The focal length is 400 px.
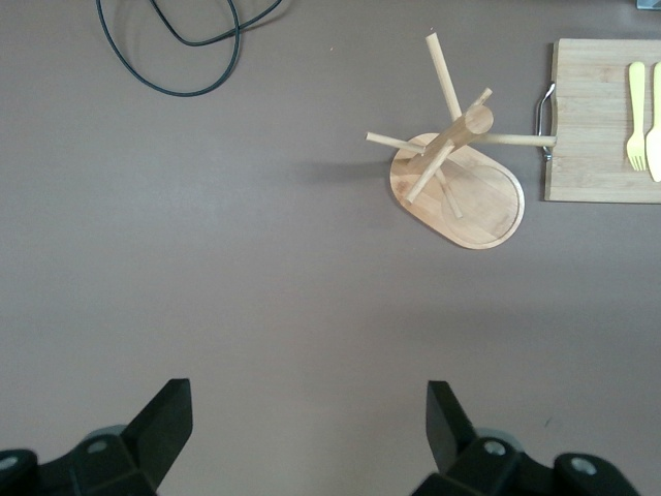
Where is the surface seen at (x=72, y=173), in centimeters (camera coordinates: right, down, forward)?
(-41.4, -12.6, 63.0)

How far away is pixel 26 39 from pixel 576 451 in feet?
3.587

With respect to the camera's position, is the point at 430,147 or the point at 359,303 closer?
the point at 430,147

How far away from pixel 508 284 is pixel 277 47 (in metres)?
0.518

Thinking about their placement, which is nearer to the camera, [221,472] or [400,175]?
[400,175]

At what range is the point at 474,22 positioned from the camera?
1.988 feet

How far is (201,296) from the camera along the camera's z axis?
2.103ft

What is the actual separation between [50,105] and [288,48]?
1.264 ft

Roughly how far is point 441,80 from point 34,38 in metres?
0.641

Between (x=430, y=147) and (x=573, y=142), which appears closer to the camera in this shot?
(x=430, y=147)

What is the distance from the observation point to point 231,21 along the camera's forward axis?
610 mm

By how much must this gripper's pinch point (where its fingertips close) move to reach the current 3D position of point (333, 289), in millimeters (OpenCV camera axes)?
(9, -3, 474)

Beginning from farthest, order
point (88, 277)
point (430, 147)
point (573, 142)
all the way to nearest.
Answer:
point (88, 277)
point (573, 142)
point (430, 147)

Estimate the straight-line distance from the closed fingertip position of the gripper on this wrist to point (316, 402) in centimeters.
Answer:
52.0

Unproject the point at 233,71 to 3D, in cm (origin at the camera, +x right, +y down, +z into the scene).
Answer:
(-15.4, -27.9, 61.6)

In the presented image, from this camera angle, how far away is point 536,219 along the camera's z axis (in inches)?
24.64

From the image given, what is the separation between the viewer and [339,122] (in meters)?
0.619

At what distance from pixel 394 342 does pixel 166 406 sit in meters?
0.544

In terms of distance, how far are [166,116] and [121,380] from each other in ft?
1.422

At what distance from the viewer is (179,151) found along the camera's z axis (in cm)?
62.6

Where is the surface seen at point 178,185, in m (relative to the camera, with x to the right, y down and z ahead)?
(-0.245, -0.106, 0.629)

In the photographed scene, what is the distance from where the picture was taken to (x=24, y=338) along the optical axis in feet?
2.127

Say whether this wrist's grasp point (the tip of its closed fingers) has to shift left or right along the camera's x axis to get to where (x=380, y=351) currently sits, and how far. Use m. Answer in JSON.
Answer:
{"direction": "right", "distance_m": 0.085}

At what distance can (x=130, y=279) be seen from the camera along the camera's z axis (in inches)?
25.21

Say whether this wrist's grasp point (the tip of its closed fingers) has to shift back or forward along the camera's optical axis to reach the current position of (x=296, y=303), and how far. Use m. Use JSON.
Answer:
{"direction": "forward", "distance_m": 0.476}

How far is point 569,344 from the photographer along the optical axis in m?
0.639

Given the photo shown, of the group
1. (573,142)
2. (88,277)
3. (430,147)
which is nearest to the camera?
(430,147)
